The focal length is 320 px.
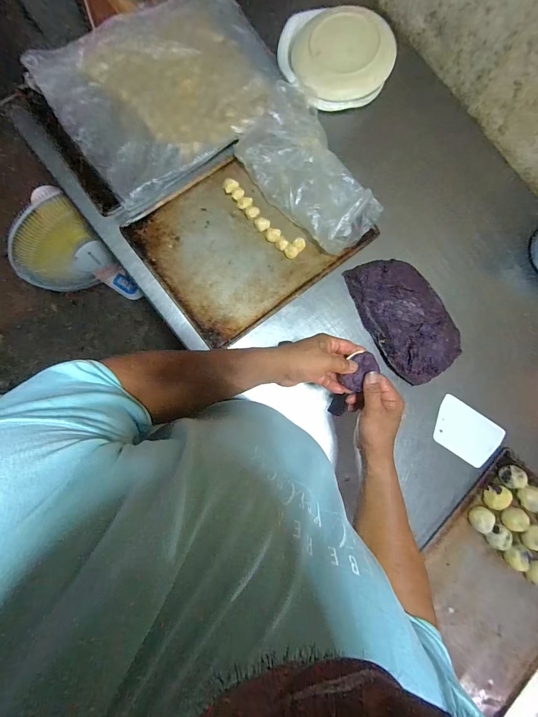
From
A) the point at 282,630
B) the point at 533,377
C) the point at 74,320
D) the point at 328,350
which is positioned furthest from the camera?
the point at 74,320

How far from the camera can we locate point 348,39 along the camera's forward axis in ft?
2.25

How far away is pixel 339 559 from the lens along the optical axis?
0.27 metres

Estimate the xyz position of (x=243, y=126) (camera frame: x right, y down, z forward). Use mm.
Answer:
(-53, -487, 680)

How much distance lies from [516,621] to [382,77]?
1.17 metres

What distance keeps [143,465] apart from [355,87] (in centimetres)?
85.0

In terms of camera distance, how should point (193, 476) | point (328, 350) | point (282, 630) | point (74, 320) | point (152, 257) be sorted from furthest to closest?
point (74, 320)
point (152, 257)
point (328, 350)
point (193, 476)
point (282, 630)

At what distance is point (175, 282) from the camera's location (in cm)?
67.0

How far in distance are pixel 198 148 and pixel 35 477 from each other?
721 millimetres

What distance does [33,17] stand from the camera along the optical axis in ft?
4.30

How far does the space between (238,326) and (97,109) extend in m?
0.54

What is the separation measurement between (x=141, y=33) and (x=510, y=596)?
1.40m

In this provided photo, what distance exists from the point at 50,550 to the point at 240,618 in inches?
3.89

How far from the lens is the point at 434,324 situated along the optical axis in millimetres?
640

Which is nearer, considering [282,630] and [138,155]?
[282,630]

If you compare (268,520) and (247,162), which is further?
(247,162)

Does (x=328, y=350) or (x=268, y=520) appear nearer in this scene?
(x=268, y=520)

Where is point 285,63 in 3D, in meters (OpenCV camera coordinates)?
(0.036, -0.644, 0.709)

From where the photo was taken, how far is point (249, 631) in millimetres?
167

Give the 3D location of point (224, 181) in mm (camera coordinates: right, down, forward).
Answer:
(-97, -386, 706)

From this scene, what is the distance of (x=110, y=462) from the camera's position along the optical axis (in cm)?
20.0

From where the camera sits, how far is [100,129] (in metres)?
0.67

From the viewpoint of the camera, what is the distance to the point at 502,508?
65.8 cm
